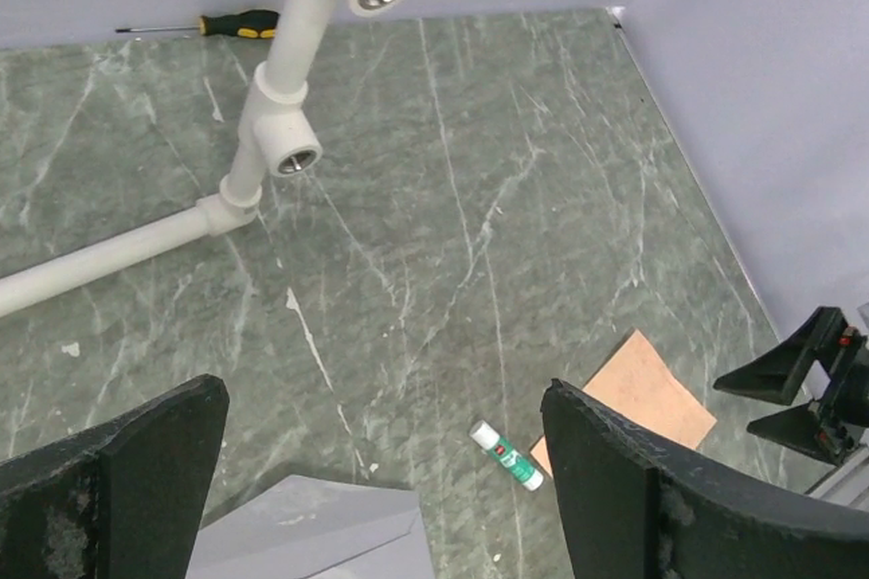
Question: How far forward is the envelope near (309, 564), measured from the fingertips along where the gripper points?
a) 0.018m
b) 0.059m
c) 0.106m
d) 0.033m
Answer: b

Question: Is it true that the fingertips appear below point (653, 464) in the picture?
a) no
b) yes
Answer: a

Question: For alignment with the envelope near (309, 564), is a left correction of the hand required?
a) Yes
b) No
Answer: a

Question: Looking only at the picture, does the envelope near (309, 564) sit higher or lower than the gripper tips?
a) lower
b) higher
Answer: a

